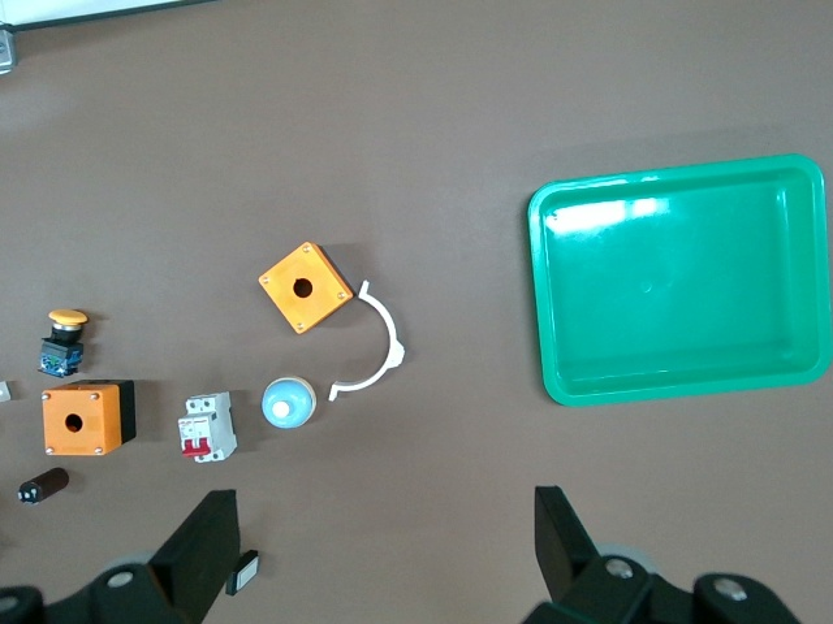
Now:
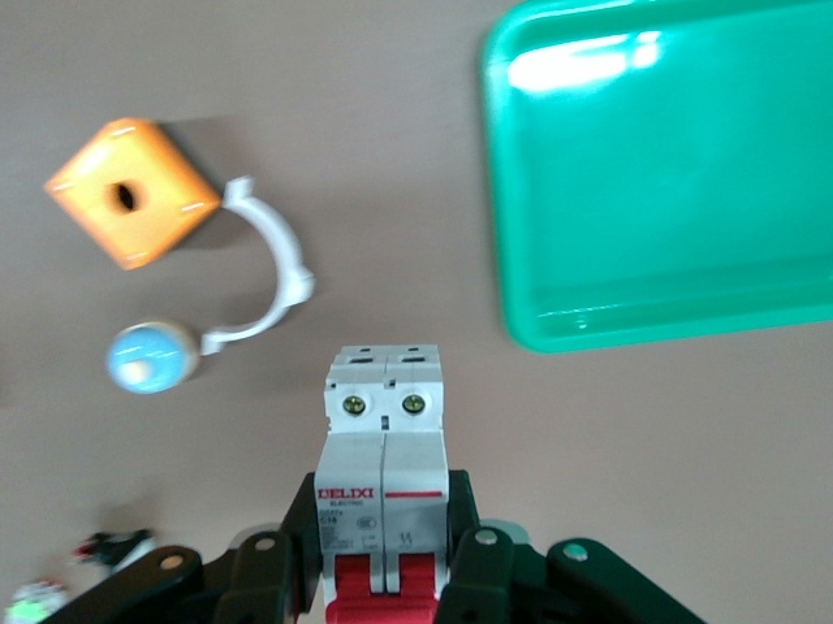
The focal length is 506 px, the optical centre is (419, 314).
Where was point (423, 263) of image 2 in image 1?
[484, 341]
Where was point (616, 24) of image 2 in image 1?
[611, 194]
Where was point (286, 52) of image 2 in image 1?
[403, 206]
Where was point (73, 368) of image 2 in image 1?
[228, 410]
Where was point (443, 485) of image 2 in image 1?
moved
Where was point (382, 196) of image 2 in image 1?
[457, 296]
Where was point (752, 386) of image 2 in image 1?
[731, 443]
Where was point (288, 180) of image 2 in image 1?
[396, 283]
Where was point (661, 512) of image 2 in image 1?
[672, 553]
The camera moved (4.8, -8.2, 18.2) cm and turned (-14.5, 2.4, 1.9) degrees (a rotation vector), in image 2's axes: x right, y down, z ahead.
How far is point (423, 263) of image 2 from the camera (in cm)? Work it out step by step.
In image 1: (484, 341)
Lens distortion: small
With the camera's turn undone = (484, 341) rotated by (14.5, -2.4, -1.9) degrees = (462, 210)
Shift in y = 210 - 263 = -53 px
Pixels from centre = 210 - 314 = -104 px
Depth = (focal length * move down - pixels from centre * move ahead) / shift = (506 * (-8.2) - (-104) * 18.2) / (-53) = (-4149.2 - (-1892.8)) / (-53) = -2256.4 / (-53) = 42.6 cm
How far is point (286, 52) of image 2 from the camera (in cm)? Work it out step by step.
In image 1: (403, 206)
Lens distortion: small
With the camera's turn undone = (403, 206) rotated by (14.5, -2.4, -1.9) degrees = (373, 62)
Shift in x = 373 - 286 = 87 px
Pixels from centre = 373 - 419 = -46 px
Depth = (focal length * move right - pixels from centre * move ahead) / shift = (506 * 4.8 - (-46) * 18.2) / 87 = (2428.8 - (-837.2)) / 87 = 3266 / 87 = 37.5 cm
